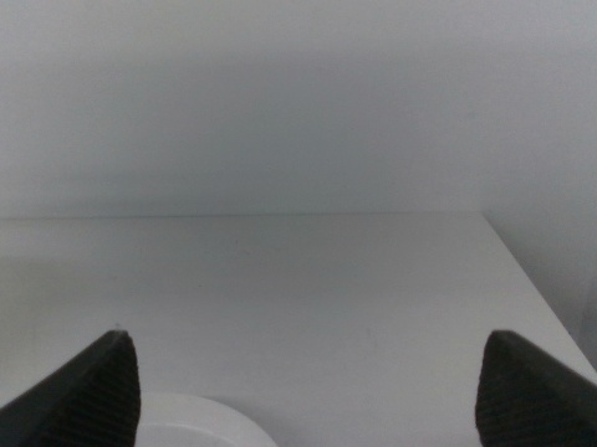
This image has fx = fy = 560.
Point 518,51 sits 58.9 centimetres from the camera.
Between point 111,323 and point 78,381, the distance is 39.6 centimetres.
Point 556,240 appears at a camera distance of 68.3 centimetres.
